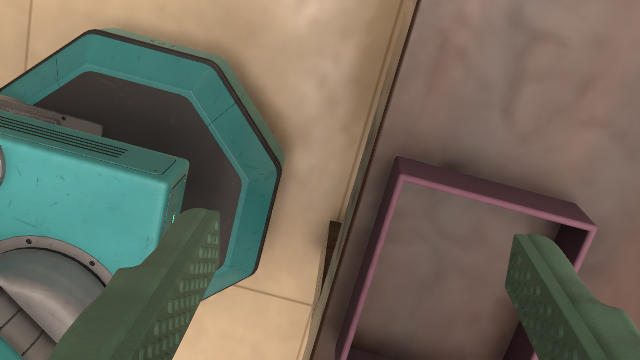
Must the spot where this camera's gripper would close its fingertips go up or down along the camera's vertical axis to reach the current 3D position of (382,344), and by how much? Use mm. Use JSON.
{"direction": "down", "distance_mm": 59}

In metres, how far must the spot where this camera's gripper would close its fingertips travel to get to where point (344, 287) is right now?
0.11

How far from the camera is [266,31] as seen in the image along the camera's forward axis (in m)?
0.98

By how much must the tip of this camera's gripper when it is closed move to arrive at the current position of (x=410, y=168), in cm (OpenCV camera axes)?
(2.4, -2.4, 6.9)

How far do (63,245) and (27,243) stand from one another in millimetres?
37

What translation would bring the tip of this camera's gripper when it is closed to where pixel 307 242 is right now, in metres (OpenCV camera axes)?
(-0.035, 0.097, 0.936)

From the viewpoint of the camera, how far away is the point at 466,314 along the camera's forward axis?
0.27 metres

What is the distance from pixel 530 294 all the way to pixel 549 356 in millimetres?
18

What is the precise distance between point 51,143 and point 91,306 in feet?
1.68

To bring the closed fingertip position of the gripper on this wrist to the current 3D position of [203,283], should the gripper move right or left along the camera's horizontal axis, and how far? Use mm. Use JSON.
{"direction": "left", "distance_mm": 41}

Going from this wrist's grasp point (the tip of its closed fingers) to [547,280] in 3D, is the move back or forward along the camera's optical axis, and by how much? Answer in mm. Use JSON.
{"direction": "back", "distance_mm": 30}

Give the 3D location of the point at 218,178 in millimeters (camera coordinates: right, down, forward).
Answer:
(-155, -2, 902)

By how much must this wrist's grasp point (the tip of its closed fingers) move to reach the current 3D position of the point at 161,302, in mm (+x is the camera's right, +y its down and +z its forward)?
(-44, 5, -49)

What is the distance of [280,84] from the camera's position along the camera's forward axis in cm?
101.0

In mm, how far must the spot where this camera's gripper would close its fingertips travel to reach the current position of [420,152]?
93

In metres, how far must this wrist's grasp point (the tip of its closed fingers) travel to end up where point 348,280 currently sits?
0.11

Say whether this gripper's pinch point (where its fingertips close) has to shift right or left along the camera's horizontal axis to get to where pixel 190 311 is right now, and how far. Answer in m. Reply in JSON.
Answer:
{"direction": "left", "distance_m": 0.042}

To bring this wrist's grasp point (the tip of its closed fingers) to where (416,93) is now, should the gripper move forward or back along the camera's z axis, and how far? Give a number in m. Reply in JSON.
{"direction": "forward", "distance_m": 0.074}

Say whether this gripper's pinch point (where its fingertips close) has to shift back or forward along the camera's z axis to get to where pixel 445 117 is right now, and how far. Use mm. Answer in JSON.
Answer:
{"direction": "forward", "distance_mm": 77}

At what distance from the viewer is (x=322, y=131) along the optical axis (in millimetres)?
1032
